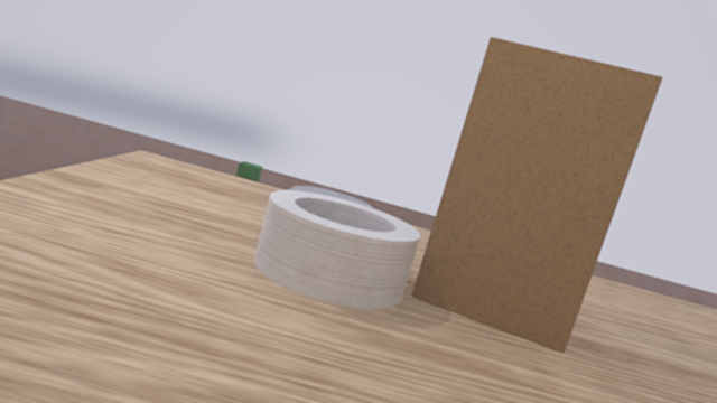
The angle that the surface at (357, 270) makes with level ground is 90°.
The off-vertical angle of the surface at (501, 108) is 0°.
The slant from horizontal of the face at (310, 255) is 90°.
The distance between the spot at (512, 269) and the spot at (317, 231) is 14.2 cm.
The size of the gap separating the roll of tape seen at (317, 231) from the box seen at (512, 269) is 0.7 cm.
